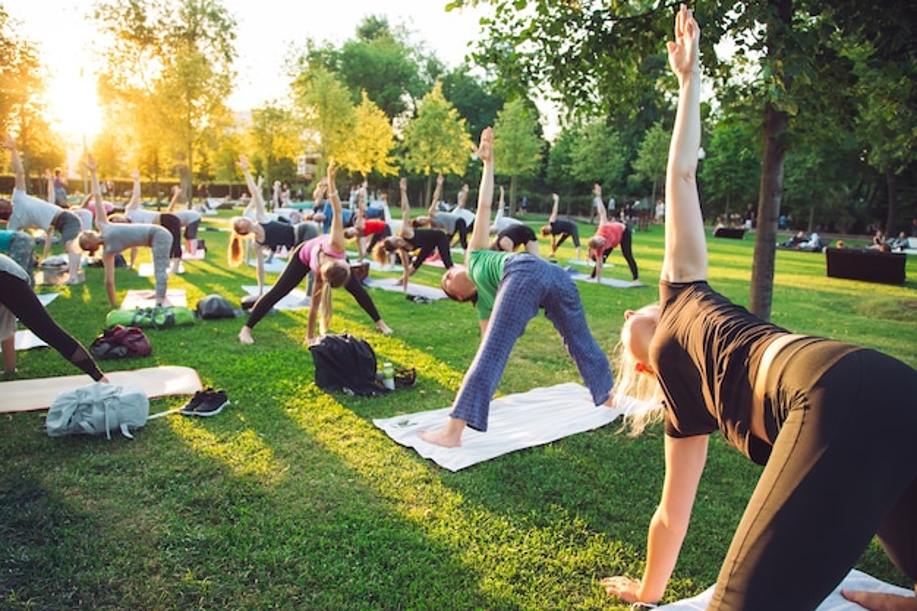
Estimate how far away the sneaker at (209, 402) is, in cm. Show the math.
Edge pixels: (196, 405), (227, 405)
Physical size parallel to the image plane ~ 26.1 cm
Size in pixels = 227 - 196 = 31 px
Focal length ~ 600 px
Distance = focal length * physical size / size in pixels = 600 * 26.1 / 31 = 505.2 cm
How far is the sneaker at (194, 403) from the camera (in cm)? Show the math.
Edge pixels: (209, 387), (183, 415)
Physical size parallel to the image plane ~ 31.2 cm
Size in pixels = sqrt((209 - 183)**2 + (415 - 387)**2) = 38 px
Distance = focal length * physical size / size in pixels = 600 * 31.2 / 38 = 492.6 cm
